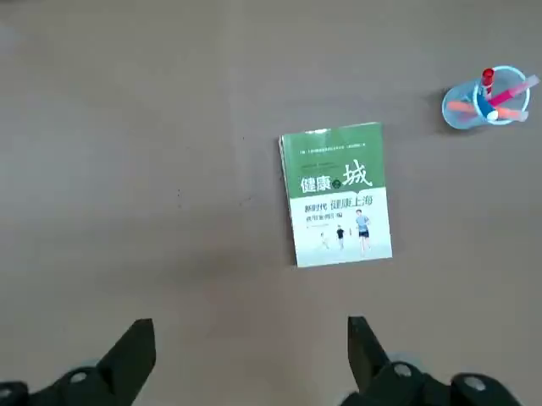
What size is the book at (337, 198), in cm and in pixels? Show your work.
True span ~ 23.9 cm
Endpoints: (329, 129), (345, 262)
Span in the image = sqrt((345 - 329)**2 + (262 - 129)**2) = 134 px
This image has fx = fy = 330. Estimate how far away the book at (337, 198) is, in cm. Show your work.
Distance from the camera = focal length * true span / span in the image = 330 * 23.9 / 134 = 58.9 cm
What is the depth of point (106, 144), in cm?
60.6
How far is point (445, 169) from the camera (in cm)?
62.0
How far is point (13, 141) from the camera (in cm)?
60.3
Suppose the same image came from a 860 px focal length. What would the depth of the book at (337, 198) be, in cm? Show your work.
Distance from the camera = focal length * true span / span in the image = 860 * 23.9 / 134 = 153.4 cm
